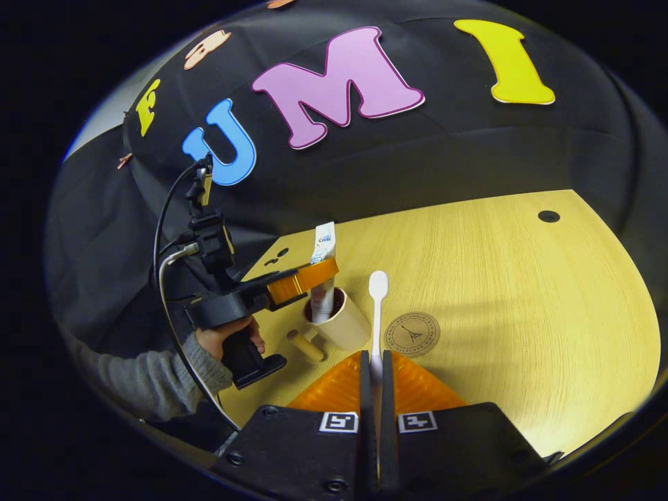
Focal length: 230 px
| farther target (the surface at (253, 241), the surface at (310, 100)) | surface at (253, 241) |
| farther from camera (the surface at (258, 364) vs the surface at (411, 152)) | surface at (411, 152) |
| farther from viewpoint the surface at (323, 292) vs the surface at (273, 99) | surface at (273, 99) |
| the surface at (554, 200) depth estimate (centimeters) | 32.1 |
